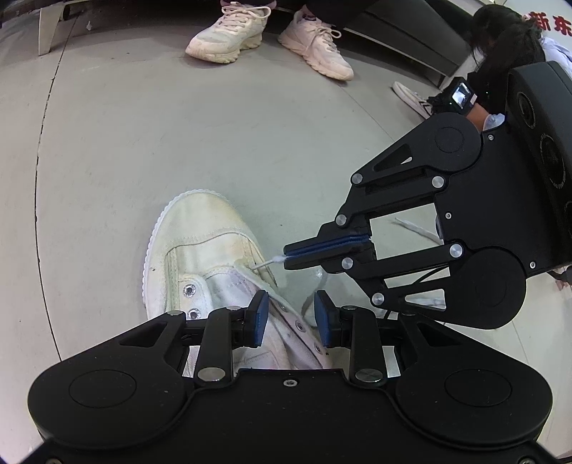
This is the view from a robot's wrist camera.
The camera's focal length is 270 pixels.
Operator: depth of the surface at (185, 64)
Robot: 16 inches
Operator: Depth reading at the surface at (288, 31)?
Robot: 22 inches
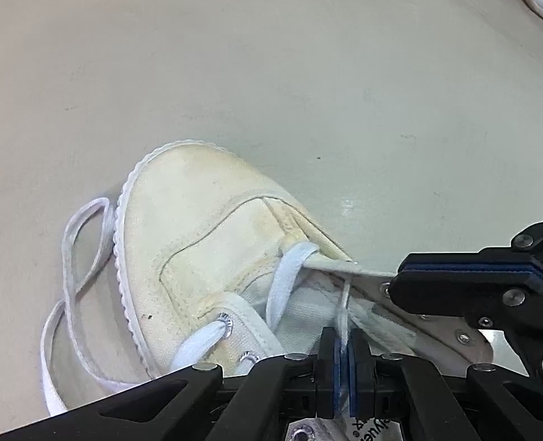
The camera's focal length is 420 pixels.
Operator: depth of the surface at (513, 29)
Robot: 17 inches
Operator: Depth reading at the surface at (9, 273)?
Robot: 7 inches
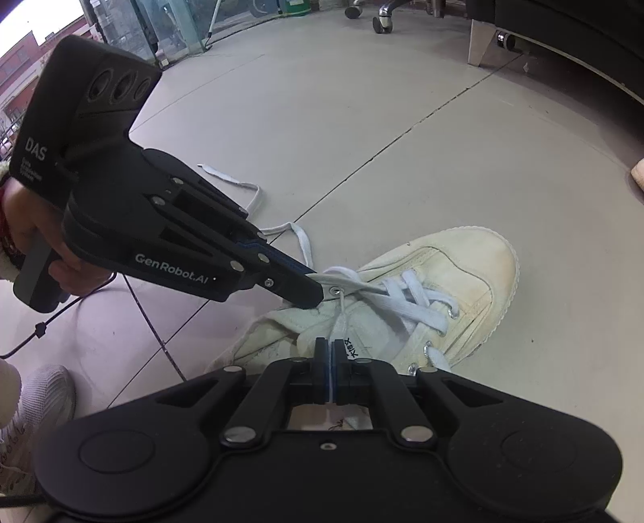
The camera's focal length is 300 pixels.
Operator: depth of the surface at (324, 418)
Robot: 6 inches
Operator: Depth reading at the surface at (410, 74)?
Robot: 18 inches
